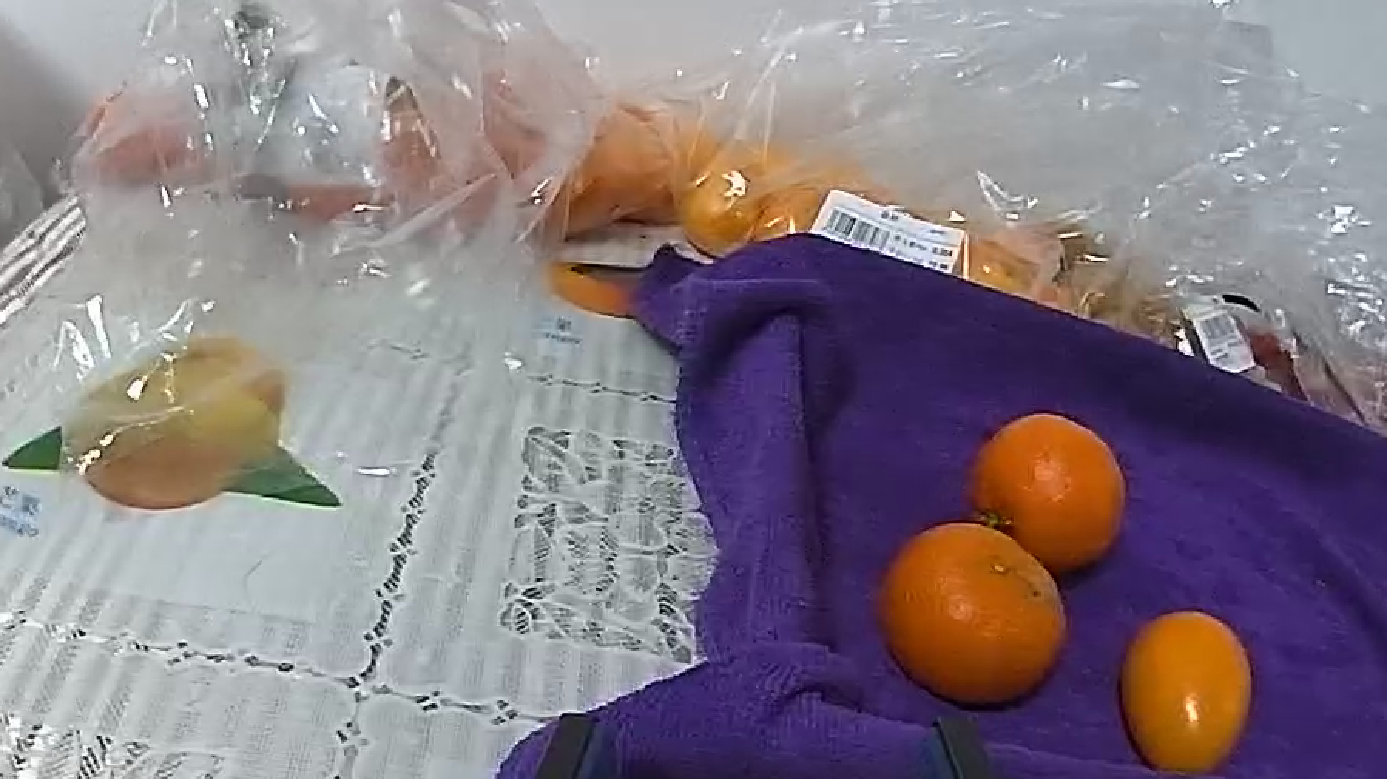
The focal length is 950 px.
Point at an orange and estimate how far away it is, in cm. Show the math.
Position in the image: (974, 610)
Edge pixels: (899, 553), (1043, 679)
Apparent span = √((1043 − 899)² + (679 − 553)²) = 191 px
Actual span ≈ 4.2 cm
Depth = focal length × actual span ÷ apparent span = 950 × 4.2 ÷ 191 = 20.9 cm
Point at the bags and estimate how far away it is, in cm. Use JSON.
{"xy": [1105, 77], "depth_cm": 39.1}
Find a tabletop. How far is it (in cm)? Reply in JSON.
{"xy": [56, 756], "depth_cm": 13.3}
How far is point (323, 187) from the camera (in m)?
0.260
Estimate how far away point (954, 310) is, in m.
0.315
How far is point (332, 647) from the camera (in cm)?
17.4
